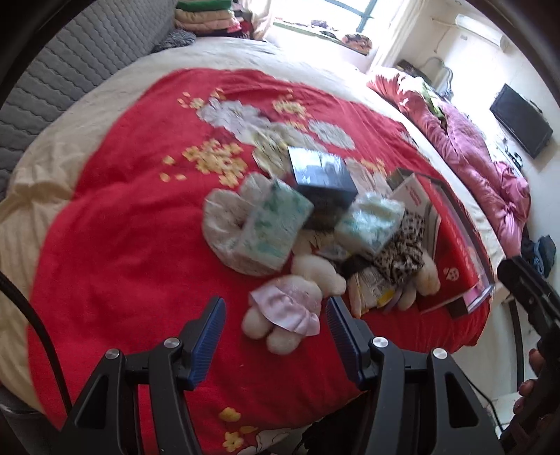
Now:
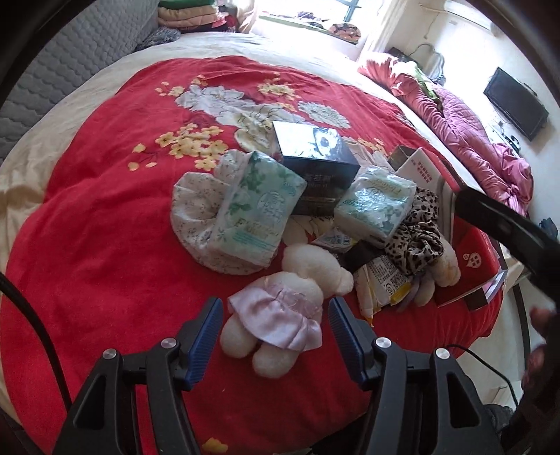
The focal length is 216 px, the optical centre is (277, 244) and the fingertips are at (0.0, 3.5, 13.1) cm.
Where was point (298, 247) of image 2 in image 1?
[304, 257]
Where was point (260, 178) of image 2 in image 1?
[279, 203]
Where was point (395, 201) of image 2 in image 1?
[385, 223]
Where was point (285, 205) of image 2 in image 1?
[296, 223]
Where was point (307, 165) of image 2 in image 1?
[315, 189]
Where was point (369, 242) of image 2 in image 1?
[361, 255]
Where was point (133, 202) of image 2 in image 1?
[167, 210]
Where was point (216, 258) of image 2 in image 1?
[240, 261]
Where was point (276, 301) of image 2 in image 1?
[287, 297]
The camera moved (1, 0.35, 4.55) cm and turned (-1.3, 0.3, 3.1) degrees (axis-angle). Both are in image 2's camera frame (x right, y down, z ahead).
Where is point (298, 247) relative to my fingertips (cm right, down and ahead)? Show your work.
Match in image 1: (304, 257)
Lens distortion: small
Without the rotation = (304, 257) rotated by (1.3, -0.3, -3.1) degrees = (303, 251)
Disparity in x = 303 − 298 = 5 px, too small to triangulate
Estimated depth ≈ 16.2 cm
Right of the camera = (x − centre x) × depth ÷ focal length = (298 − 277) × 16.2 ÷ 216 = 1.6 cm
Down from the camera = (y − centre y) × depth ÷ focal length = (247 − 244) × 16.2 ÷ 216 = 0.2 cm
Offset = (right, down, depth) − fingertips = (1.6, 0.2, 16.2) − (0.0, 3.5, 13.1) = (1.6, -3.3, 3.1) cm
Would the fingertips close on that exact spot? no
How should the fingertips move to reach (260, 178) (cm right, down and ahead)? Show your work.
Match in image 1: (279, 203)
Lens distortion: too large to triangulate
Estimated depth ≈ 14.0 cm
Right of the camera ≈ -1.2 cm
Down from the camera ≈ -4.5 cm
Offset = (right, down, depth) − fingertips = (-1.2, -4.5, 14.0) − (0.0, 3.5, 13.1) = (-1.2, -8.0, 0.9) cm
Would the fingertips close on that exact spot? no
